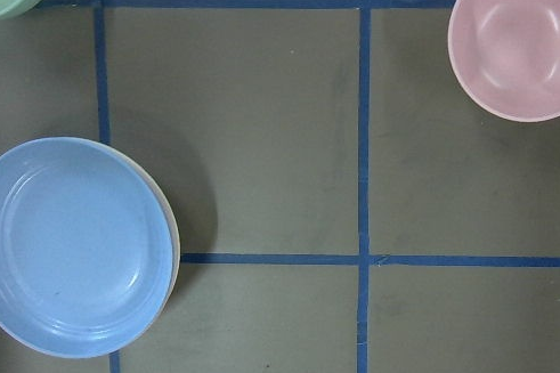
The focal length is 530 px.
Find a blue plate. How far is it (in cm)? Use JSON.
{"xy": [83, 234], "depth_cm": 50.4}
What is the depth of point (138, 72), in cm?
49.1
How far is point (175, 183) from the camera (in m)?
0.503
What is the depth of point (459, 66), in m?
0.443
